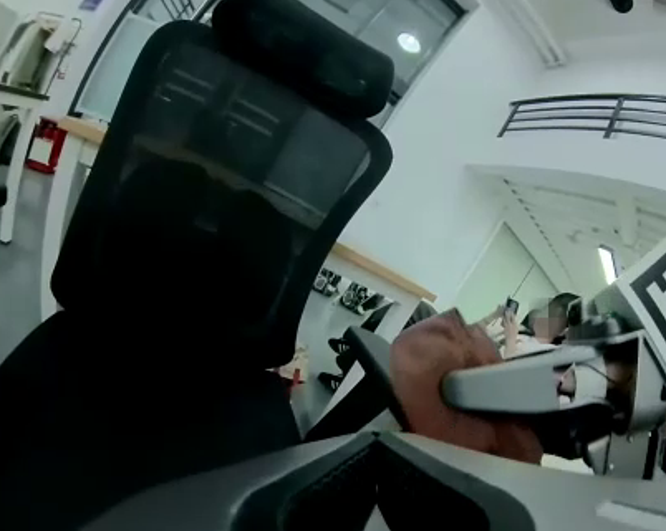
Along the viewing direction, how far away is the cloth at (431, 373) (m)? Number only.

0.158

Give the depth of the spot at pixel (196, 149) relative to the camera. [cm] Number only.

39.2

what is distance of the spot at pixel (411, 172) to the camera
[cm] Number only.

288.1

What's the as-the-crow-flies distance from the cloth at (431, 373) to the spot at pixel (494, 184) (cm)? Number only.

388.8

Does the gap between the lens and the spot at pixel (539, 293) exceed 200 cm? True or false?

True.

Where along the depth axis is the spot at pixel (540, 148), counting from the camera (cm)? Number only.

200.2

